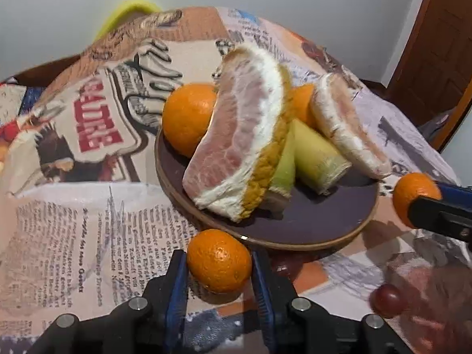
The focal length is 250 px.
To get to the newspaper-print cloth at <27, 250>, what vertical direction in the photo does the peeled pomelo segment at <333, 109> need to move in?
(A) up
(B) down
(B) down
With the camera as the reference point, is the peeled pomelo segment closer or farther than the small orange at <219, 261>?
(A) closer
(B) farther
(B) farther
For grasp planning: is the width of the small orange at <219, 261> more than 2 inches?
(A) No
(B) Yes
(A) No
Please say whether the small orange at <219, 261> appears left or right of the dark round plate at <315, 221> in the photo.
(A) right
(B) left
(B) left
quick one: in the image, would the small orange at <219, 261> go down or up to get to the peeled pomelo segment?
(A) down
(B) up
(B) up
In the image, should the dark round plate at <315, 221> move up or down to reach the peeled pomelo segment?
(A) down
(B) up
(B) up
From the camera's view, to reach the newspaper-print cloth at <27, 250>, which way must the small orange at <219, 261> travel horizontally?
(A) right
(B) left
(B) left
